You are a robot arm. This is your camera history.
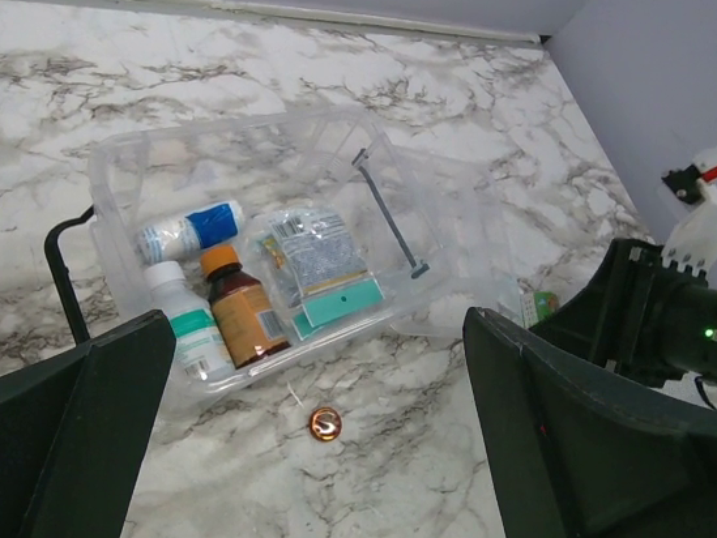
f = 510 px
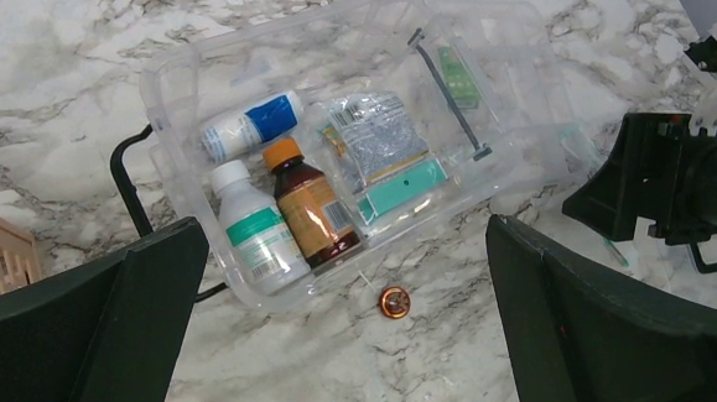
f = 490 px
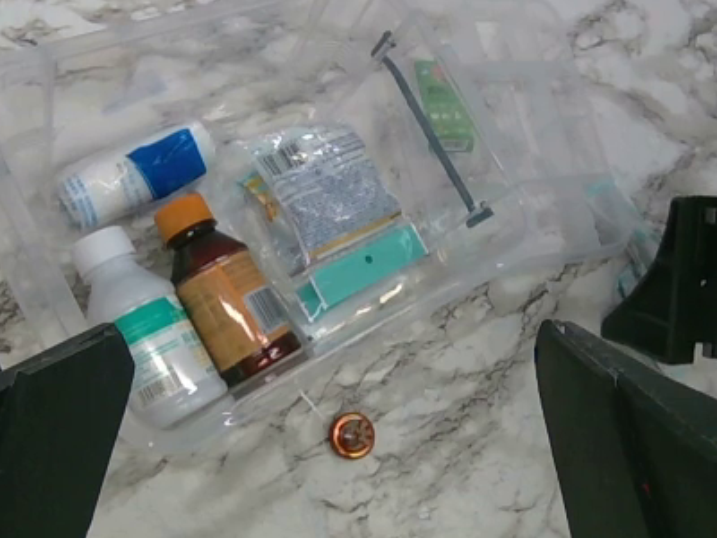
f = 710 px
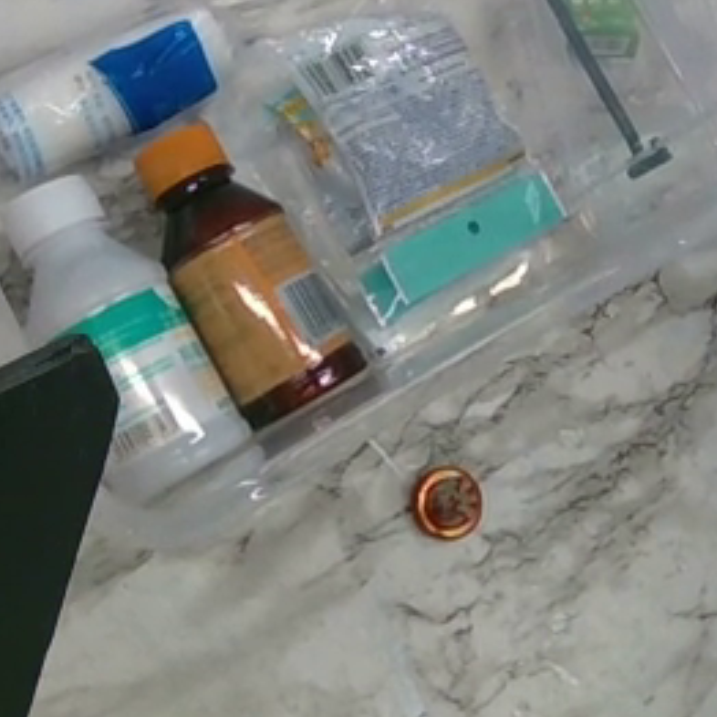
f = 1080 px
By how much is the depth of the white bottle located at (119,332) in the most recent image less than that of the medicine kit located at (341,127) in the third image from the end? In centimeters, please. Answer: 7.5
